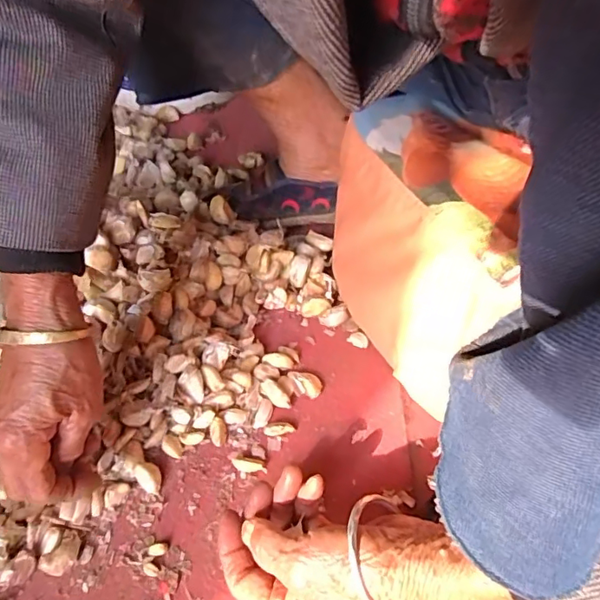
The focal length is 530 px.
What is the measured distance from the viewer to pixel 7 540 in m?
0.340

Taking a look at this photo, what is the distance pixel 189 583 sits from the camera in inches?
13.11

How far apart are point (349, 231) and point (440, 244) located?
0.392 feet

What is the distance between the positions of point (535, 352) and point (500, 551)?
0.076 metres

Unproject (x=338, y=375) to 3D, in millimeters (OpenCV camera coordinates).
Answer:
(32, 65, 453)

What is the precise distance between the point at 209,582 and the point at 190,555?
23mm

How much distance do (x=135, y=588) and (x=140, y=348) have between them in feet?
0.594

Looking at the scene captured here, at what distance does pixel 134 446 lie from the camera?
395 mm

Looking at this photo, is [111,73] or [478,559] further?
[111,73]

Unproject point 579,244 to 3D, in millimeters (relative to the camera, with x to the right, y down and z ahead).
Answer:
(66, -13, 132)

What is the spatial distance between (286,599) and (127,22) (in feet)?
1.154

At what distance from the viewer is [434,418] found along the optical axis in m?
0.414

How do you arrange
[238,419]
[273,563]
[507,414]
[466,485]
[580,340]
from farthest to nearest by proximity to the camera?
[238,419], [273,563], [466,485], [507,414], [580,340]

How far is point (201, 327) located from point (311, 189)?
19.2cm

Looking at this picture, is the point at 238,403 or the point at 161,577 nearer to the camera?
the point at 161,577

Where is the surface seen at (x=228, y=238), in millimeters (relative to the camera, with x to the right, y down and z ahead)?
(-71, -59, 524)

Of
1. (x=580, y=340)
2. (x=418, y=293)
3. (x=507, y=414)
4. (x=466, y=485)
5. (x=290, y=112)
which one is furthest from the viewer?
(x=290, y=112)

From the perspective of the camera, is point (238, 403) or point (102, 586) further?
point (238, 403)

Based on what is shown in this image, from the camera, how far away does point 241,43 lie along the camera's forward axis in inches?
17.00

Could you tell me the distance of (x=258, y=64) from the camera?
44.8 cm

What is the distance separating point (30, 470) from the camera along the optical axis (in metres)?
0.298

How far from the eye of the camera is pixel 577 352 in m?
0.105

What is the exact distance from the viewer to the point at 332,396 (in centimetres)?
43.7
